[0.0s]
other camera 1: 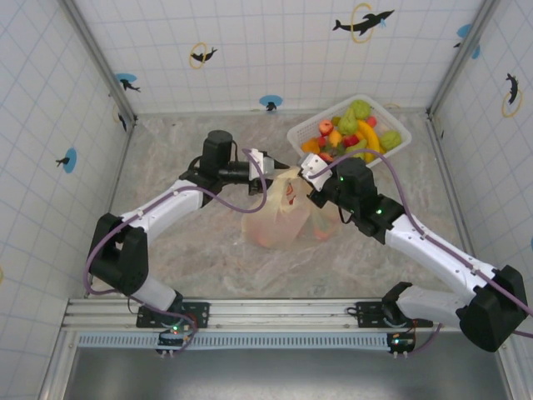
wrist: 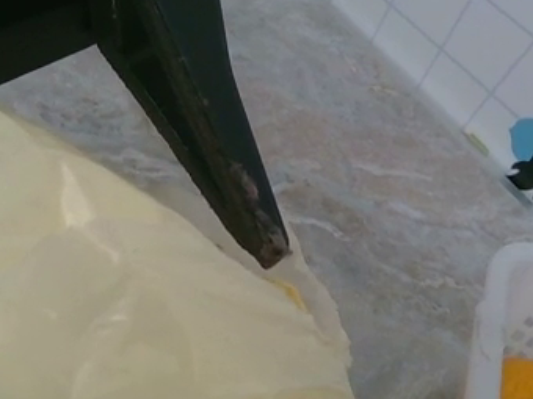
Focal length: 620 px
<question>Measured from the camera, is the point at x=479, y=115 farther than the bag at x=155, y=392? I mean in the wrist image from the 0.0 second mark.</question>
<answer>Yes.</answer>
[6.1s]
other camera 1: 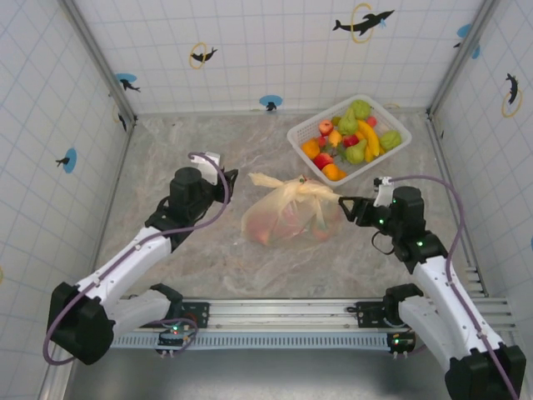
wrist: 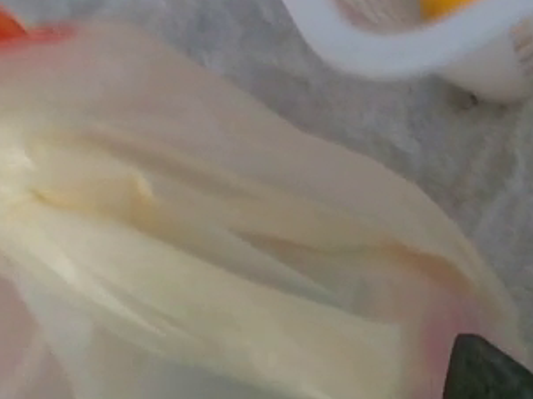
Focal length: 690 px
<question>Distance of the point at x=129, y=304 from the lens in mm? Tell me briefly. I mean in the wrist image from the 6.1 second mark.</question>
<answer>Looks like 132 mm.</answer>
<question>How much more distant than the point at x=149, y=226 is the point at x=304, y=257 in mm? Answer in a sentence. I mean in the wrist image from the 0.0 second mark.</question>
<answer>It's 366 mm farther away.</answer>
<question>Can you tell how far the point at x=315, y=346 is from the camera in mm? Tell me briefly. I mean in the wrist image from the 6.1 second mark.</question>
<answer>Somewhere near 130 mm.</answer>
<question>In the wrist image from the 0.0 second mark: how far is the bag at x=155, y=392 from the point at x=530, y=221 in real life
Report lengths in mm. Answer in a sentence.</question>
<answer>My estimate is 546 mm.</answer>
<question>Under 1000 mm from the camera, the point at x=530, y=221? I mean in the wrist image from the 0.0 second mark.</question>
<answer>Yes.</answer>
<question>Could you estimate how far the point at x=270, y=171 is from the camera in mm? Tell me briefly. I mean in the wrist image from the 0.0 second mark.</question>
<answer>Around 485 mm.</answer>
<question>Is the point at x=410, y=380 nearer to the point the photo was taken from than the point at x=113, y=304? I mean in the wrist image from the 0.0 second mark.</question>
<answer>No.</answer>
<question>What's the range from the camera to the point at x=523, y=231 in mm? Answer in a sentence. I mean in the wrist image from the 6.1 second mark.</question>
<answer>It's about 264 mm away.</answer>
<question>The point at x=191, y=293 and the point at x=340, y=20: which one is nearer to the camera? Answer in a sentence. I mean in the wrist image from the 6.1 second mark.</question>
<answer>The point at x=191, y=293 sits closer.</answer>
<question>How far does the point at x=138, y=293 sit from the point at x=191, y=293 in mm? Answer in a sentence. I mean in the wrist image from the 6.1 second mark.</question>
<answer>It's about 10 mm.</answer>
